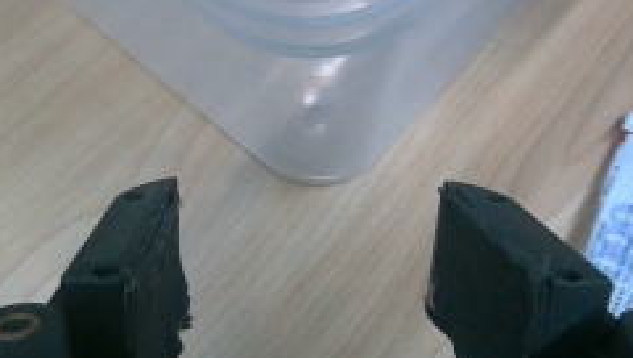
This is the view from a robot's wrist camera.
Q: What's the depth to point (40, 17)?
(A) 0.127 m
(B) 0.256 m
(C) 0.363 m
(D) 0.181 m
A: B
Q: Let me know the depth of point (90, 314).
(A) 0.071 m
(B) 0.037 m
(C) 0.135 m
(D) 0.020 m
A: A
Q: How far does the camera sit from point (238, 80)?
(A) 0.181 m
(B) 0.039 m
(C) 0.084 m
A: A
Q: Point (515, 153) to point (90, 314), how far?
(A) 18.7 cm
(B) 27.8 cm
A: A
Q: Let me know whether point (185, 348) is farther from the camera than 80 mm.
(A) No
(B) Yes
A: B
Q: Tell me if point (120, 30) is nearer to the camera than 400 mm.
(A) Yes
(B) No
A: A
